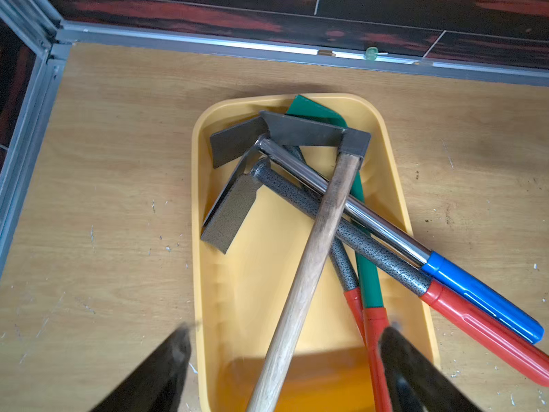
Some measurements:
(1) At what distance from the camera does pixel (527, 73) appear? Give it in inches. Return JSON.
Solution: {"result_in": 17.2}
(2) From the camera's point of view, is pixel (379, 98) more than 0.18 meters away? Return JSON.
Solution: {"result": true}
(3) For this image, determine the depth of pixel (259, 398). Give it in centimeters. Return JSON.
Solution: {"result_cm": 19.8}
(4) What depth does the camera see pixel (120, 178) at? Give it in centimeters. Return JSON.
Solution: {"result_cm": 33.9}
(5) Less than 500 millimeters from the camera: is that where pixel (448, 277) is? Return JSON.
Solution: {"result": true}
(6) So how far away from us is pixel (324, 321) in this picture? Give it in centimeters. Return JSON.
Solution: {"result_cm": 30.2}
